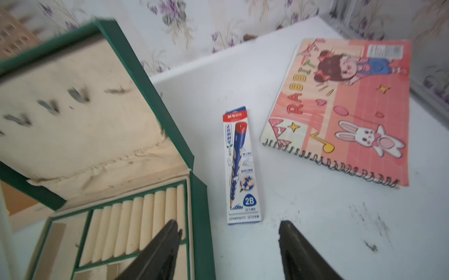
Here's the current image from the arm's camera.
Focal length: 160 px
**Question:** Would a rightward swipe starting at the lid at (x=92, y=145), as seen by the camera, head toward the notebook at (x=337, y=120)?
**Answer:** yes

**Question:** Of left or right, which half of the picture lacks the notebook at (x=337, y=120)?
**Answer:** left

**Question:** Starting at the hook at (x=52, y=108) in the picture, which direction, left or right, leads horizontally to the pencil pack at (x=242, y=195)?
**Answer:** right

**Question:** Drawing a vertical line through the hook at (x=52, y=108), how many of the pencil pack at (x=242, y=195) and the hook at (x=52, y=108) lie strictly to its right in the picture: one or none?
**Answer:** one

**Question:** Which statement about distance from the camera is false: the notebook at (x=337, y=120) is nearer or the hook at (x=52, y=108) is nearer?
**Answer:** the notebook is nearer

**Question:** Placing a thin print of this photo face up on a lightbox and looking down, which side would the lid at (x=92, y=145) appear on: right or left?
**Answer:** left

